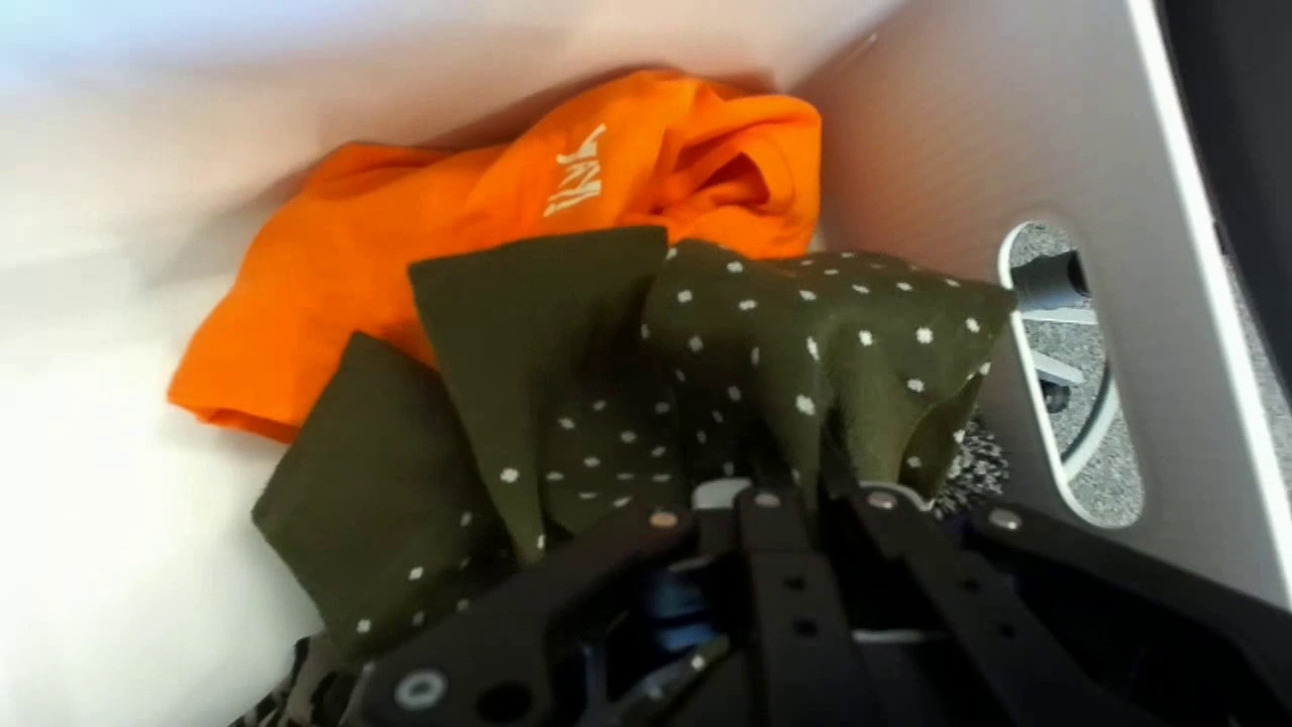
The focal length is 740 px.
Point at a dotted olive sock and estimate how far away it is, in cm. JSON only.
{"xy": [606, 385], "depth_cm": 17.9}
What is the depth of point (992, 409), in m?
0.259
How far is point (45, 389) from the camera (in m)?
0.249
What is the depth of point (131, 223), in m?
0.250
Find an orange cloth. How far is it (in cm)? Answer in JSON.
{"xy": [506, 211], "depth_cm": 23.5}
